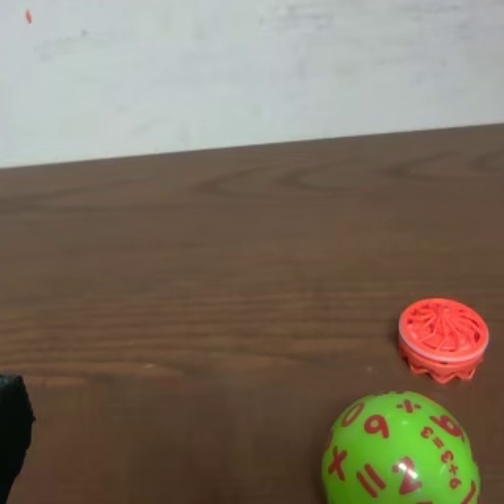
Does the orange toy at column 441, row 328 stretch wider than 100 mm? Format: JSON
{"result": false}
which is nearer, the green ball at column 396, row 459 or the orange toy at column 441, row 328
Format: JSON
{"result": "green ball"}
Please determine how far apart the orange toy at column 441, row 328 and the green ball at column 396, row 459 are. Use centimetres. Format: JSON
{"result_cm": 12}
